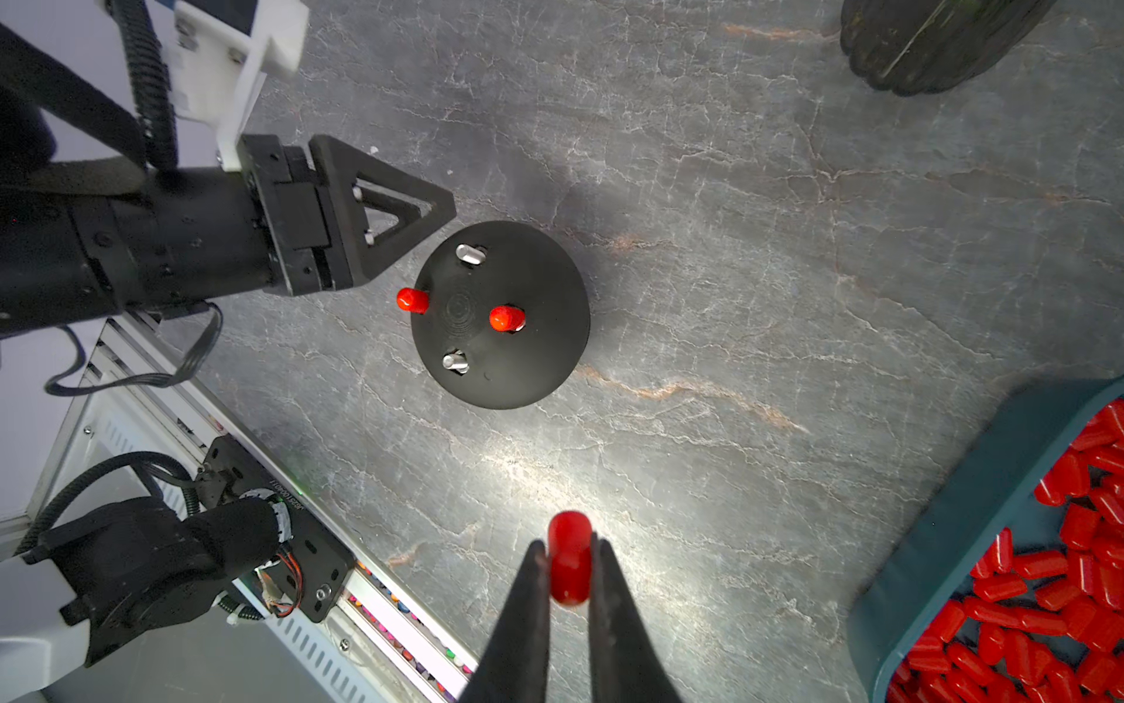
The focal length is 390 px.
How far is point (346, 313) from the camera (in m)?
0.379
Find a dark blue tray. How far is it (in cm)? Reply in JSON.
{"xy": [973, 487], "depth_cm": 22.8}
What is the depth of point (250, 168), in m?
0.174
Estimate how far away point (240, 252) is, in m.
0.179
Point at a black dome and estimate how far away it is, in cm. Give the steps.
Pixel: (517, 365)
Endpoints: (433, 251), (566, 378)
Size in the image = √((566 - 433)² + (378 - 251)²) = 184 px
Physical size ≈ 10.6 cm
Distance from the camera = focal length · physical size / size in the image = 390 · 10.6 / 184 = 22.5 cm
